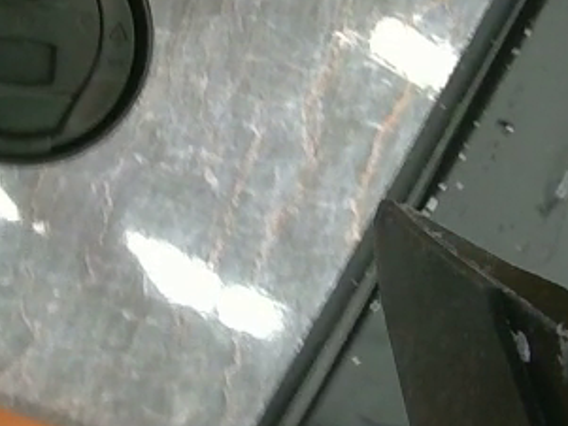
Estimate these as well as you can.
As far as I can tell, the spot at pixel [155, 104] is 341 mm from the camera.
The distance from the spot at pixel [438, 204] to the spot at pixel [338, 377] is 104 mm.
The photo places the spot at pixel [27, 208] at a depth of 333 mm.
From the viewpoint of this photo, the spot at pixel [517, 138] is 407 mm away.
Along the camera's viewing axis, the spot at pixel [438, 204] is 402 mm out.
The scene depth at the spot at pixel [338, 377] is 406 mm.
